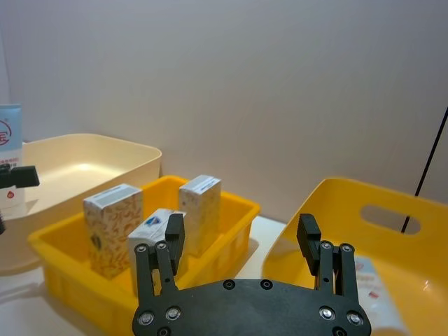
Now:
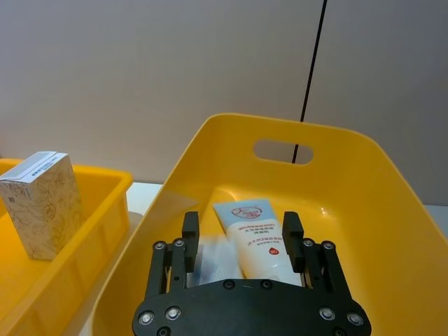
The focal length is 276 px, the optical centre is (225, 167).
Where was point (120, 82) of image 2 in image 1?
[260, 135]
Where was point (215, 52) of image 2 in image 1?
[342, 122]
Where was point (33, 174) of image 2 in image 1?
[201, 189]
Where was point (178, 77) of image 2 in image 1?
[307, 137]
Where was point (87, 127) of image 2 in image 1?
[227, 164]
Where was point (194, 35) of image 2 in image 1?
[327, 107]
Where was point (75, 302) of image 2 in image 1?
hidden
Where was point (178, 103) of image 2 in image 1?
[302, 158]
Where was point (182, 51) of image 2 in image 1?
[314, 118]
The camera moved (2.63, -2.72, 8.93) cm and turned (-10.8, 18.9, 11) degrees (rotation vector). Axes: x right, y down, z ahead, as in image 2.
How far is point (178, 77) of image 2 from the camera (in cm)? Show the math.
In image 1: (307, 137)
Lens distortion: small
Without the rotation = (307, 137) rotated by (10.8, -18.9, -11) degrees = (203, 78)
Shift in x = 203 − 178 = 25 px
Pixels from centre = 203 − 225 = -22 px
Depth = (focal length × move right − pixels from centre × move ahead) ÷ shift = (276 × 2.63 − (-22) × 8.93) ÷ 25 = (725.88 − (-196.46)) ÷ 25 = 922.34 ÷ 25 = 36.9 cm
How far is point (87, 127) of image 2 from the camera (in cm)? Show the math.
In image 1: (227, 164)
Lens distortion: small
Without the rotation = (227, 164) rotated by (10.8, -18.9, -11) degrees = (126, 118)
Shift in x = 126 − 87 = 39 px
Pixels from centre = 126 − 225 = -99 px
Depth = (focal length × move right − pixels from centre × move ahead) ÷ shift = (276 × 2.63 − (-99) × 8.93) ÷ 39 = (725.88 − (-884.07)) ÷ 39 = 1609.95 ÷ 39 = 41.3 cm
